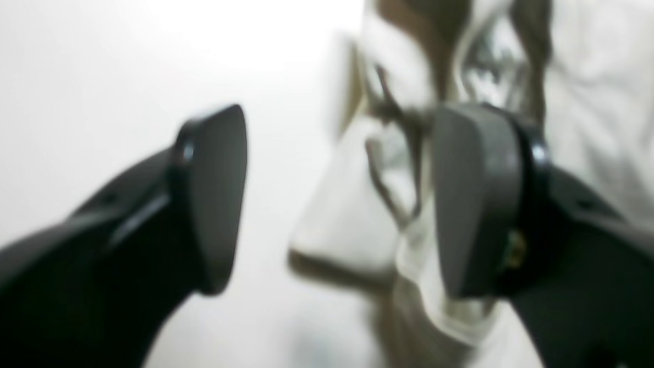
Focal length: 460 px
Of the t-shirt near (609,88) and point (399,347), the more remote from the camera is point (399,347).
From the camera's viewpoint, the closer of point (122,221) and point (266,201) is point (122,221).
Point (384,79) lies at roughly twenty centimetres from the camera.
